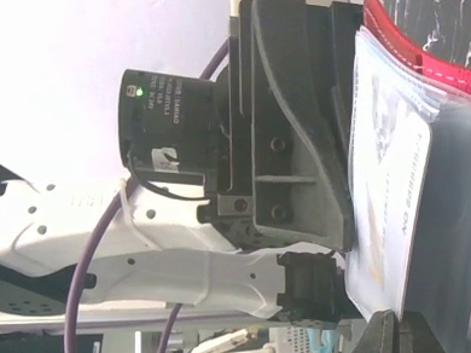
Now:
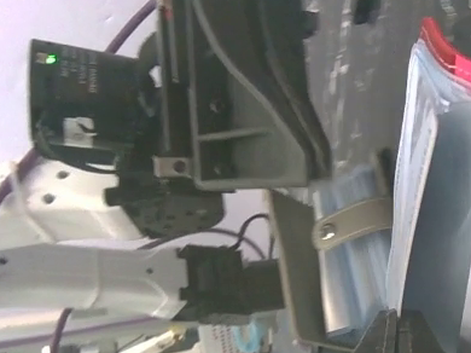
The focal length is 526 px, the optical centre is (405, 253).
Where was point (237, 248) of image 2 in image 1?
[332, 256]
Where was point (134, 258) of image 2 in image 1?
[240, 262]
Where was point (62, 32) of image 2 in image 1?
[194, 48]
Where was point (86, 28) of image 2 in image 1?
[213, 44]
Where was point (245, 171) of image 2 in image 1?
moved
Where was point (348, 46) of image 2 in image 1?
out of view
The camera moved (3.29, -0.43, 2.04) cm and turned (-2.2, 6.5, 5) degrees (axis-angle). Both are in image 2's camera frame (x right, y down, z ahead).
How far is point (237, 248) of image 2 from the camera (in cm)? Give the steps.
In image 1: (332, 256)
Lens distortion: small
Without the rotation = (332, 256) rotated by (2.2, -6.5, -5) degrees = (270, 245)
Disparity in x = 270 − 237 = 33 px
Pixels from centre = 270 − 405 = -135 px
Depth = (focal length × move right − pixels from centre × move ahead) / disparity = (526 × 3.29 − (-135) × 2.04) / 33 = (1730.54 − (-275.4)) / 33 = 2005.94 / 33 = 60.8 cm
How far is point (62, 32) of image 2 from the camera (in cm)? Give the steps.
In image 1: (194, 48)
Lens distortion: too large to triangulate
Depth by eye ≈ 66.6 cm
